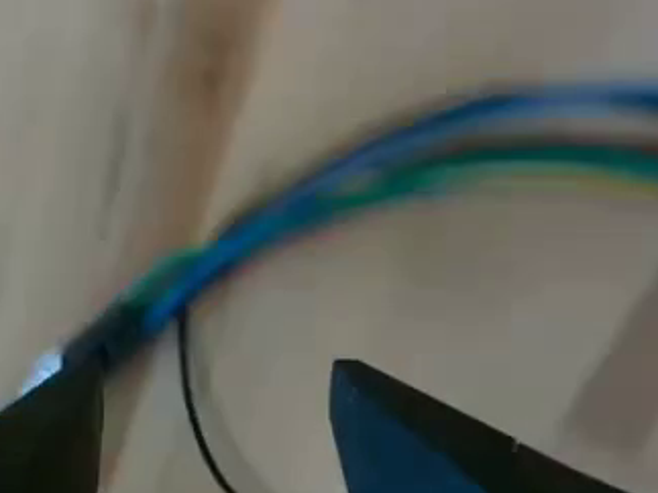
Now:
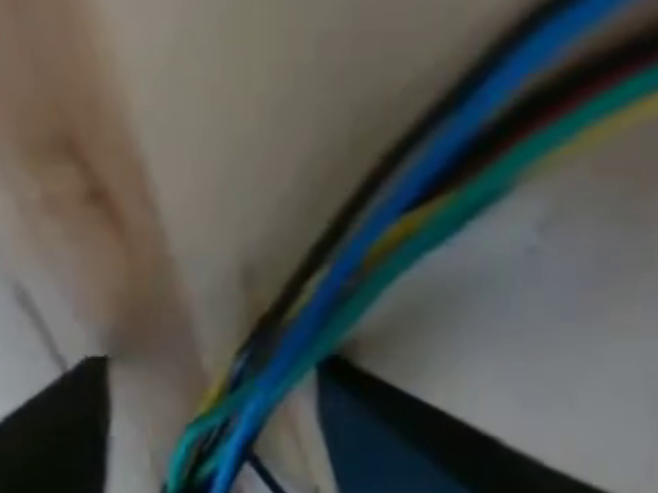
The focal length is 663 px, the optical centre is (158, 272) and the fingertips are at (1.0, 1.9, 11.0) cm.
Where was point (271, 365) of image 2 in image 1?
[242, 239]
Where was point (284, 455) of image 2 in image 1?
[205, 328]
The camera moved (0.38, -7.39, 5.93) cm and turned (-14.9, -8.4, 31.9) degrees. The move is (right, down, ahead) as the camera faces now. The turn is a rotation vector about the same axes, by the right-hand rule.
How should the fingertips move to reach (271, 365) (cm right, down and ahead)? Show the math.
Match in image 1: (242, 239)
Lens distortion: small
Without the rotation = (242, 239) rotated by (14.9, 8.4, -31.9) degrees = (264, -7)
Shift in y = -7 - 365 = -372 px
Pixels from centre = -7 - 272 = -279 px
Depth = (focal length × move down - pixels from centre × move ahead) / shift = (663 × (-7.39) - (-279) × 5.93) / (-372) = (-4899.57 - (-1654.47)) / (-372) = -3245.1 / (-372) = 8.7 cm
Right of the camera = (x - centre x) × depth / focal length = (271 - 158) × 8.7 / 663 = 1.5 cm
Down from the camera = (y - centre y) × depth / focal length = (365 - 272) × 8.7 / 663 = 1.2 cm
Offset = (right, down, depth) - fingertips = (1.5, 1.2, 8.7) - (1.0, 1.9, 11.0) = (0.5, -0.7, -2.3) cm
Between the fingers? maybe
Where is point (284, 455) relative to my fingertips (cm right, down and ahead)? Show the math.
Match in image 1: (205, 328)
Lens distortion: small
Without the rotation = (205, 328) rotated by (14.9, 8.4, -31.9) degrees = (277, 100)
Shift in y = 100 - 455 = -355 px
Pixels from centre = 100 - 272 = -172 px
Depth = (focal length × move down - pixels from centre × move ahead) / shift = (663 × (-7.39) - (-172) × 5.93) / (-355) = (-4899.57 - (-1019.96)) / (-355) = -3879.61 / (-355) = 10.9 cm
Right of the camera = (x - centre x) × depth / focal length = (284 - 158) × 10.9 / 663 = 2.1 cm
Down from the camera = (y - centre y) × depth / focal length = (455 - 272) × 10.9 / 663 = 3.0 cm
Offset = (right, down, depth) - fingertips = (2.1, 3.0, 10.9) - (1.0, 1.9, 11.0) = (1.1, 1.1, -0.1) cm
Between the fingers? maybe
